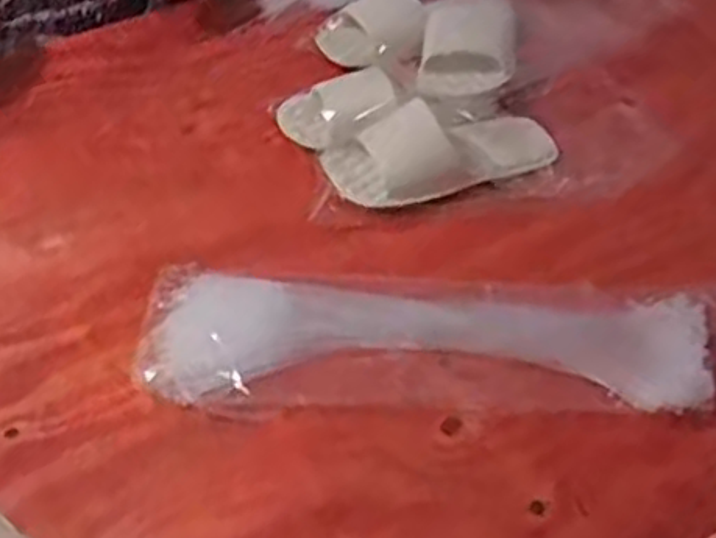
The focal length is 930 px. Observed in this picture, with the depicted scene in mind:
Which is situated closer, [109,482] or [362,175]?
[109,482]

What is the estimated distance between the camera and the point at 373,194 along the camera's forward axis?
2.805 feet

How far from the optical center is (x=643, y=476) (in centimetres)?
65.6

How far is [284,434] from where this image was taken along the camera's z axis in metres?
0.68

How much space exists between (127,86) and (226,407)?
0.47 metres

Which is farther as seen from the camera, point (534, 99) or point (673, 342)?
point (534, 99)

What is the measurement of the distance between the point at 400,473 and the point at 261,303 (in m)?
0.18

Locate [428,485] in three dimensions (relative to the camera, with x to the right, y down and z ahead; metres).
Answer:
(0.049, 0.151, 0.656)

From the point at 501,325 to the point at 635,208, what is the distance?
24.9cm

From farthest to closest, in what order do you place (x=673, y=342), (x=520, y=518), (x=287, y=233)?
1. (x=287, y=233)
2. (x=673, y=342)
3. (x=520, y=518)

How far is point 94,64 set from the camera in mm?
1039

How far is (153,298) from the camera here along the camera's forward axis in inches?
30.51

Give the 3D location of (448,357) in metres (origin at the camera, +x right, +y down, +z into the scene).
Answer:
(0.070, 0.069, 0.723)

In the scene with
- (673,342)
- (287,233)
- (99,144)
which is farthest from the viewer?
(99,144)

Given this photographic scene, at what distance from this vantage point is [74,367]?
0.73 m

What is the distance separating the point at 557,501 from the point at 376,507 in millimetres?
124

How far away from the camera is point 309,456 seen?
66.2cm

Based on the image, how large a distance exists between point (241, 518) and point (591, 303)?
0.34 metres

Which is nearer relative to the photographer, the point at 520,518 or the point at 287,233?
the point at 520,518

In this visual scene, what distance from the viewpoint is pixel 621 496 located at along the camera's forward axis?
25.49 inches

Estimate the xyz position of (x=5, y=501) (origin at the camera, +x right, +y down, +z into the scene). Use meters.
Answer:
(-0.246, 0.162, 0.652)

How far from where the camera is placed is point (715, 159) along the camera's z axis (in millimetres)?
859

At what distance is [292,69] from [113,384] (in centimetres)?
44.9
